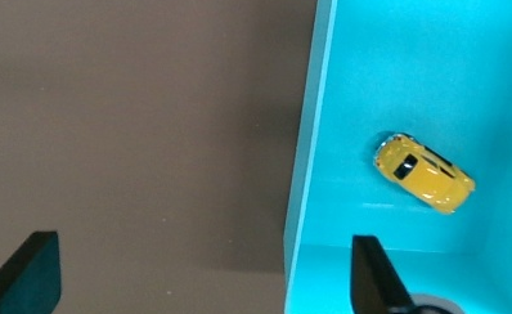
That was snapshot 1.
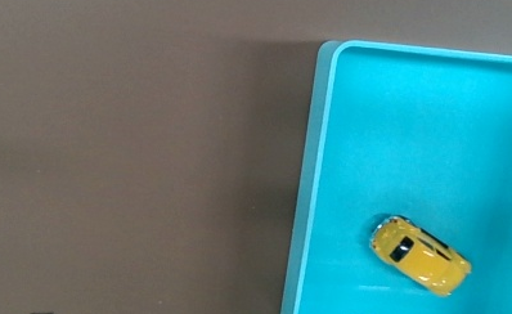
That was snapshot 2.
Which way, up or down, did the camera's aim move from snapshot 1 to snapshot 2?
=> Up.
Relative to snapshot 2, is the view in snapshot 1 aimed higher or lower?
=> Lower.
